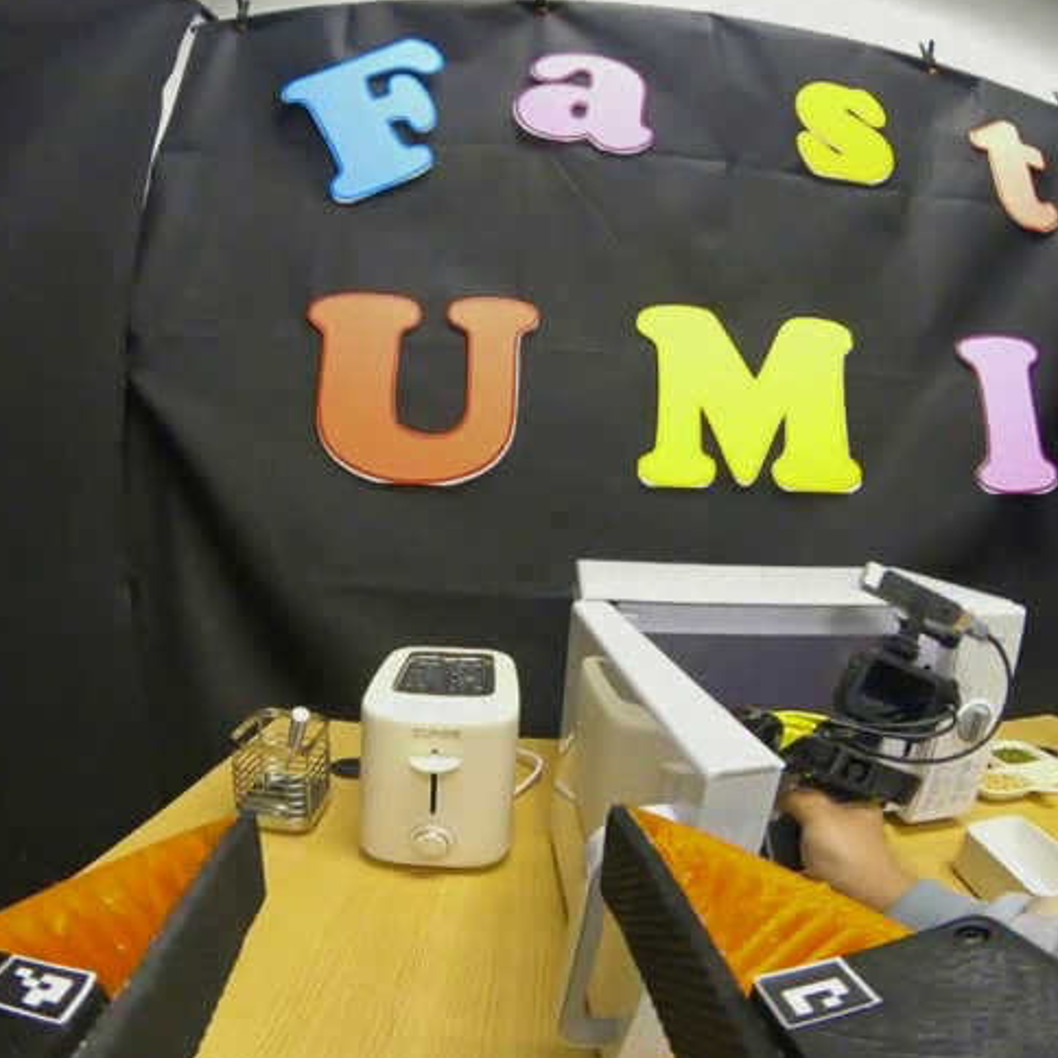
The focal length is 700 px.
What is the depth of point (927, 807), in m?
0.475
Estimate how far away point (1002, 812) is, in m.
0.472
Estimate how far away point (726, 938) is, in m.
0.085
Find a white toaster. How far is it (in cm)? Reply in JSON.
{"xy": [438, 722], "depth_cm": 46.9}
